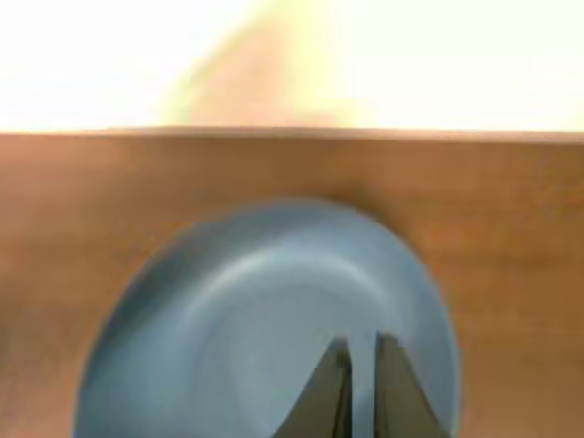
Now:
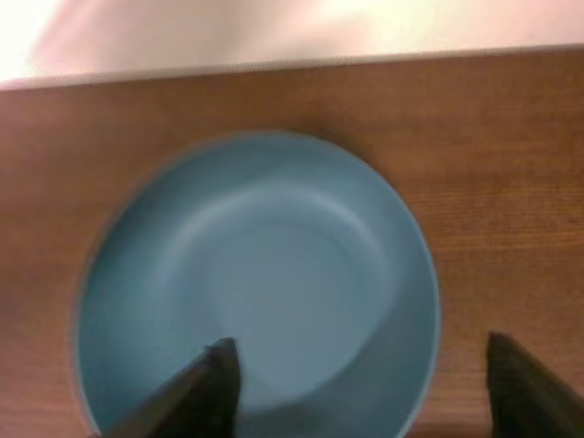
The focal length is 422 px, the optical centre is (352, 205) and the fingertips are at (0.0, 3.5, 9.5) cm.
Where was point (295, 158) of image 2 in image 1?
[328, 225]
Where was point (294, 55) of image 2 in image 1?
[335, 124]
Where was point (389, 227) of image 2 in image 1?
[409, 297]
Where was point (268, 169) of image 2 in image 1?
[300, 232]
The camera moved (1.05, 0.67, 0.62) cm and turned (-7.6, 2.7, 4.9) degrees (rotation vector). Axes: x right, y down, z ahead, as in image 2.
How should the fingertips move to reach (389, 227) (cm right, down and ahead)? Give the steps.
Same point in image 1: (409, 297)
Lens distortion: small
Without the rotation = (409, 297) rotated by (7.6, -2.7, -4.9) degrees = (393, 235)
Parallax in y = 235 - 227 = 8 px, too small to triangulate
Depth ~ 26.5 cm
Right of the camera = (x - centre x) * depth / focal length = (389 - 352) * 26.5 / 422 = 2.3 cm
Down from the camera = (y - centre y) * depth / focal length = (227 - 205) * 26.5 / 422 = 1.4 cm
Offset = (right, down, depth) - fingertips = (2.3, 1.4, 26.5) - (0.0, 3.5, 9.5) = (2.3, -2.1, 17.0) cm
Is that point where the fingertips would close? no
